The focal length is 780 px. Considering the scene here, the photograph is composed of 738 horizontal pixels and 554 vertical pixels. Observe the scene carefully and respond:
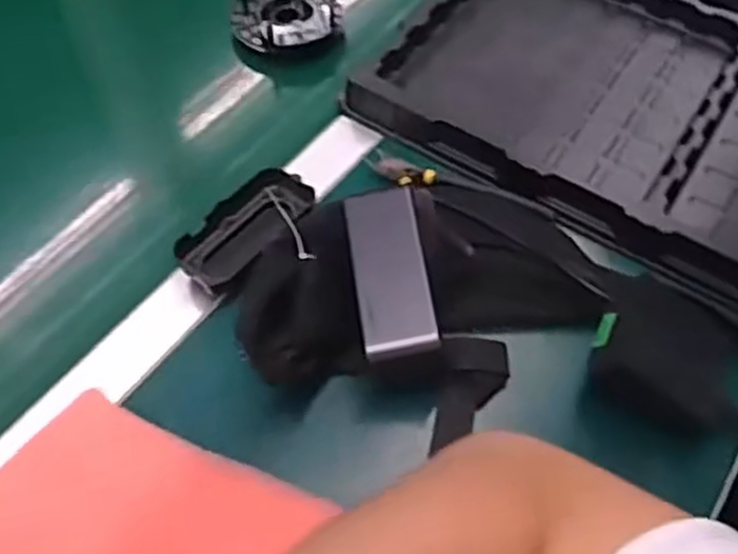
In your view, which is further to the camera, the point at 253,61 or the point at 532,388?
the point at 253,61

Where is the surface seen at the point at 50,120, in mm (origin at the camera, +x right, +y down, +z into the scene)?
(-419, -206, 1046)

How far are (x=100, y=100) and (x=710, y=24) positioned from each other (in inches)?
29.99

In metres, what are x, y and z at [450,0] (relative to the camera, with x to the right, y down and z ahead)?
(0.075, -0.254, 0.719)

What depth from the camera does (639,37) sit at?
0.722 metres

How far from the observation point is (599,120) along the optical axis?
65.7 cm

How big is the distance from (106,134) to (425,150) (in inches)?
24.72

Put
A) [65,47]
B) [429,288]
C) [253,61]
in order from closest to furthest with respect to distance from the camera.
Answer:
[429,288] < [253,61] < [65,47]

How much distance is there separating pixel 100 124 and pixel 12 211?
0.169 meters

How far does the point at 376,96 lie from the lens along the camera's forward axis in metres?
0.651

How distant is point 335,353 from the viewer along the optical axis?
1.752 feet

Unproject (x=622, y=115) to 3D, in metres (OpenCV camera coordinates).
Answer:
(0.217, -0.138, 0.664)

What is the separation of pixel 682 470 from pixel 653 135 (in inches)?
11.35

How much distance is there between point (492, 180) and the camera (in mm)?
619

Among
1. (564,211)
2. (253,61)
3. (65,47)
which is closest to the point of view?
(564,211)

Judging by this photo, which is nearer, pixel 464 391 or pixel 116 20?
pixel 464 391

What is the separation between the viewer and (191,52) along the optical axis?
1087 mm

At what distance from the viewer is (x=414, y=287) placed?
494 mm

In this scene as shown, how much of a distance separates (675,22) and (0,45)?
2.514 ft

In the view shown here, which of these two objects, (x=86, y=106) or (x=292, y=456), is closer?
(x=292, y=456)

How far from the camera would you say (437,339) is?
47.5 centimetres

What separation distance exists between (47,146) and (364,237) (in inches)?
27.97

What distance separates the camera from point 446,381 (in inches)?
20.32
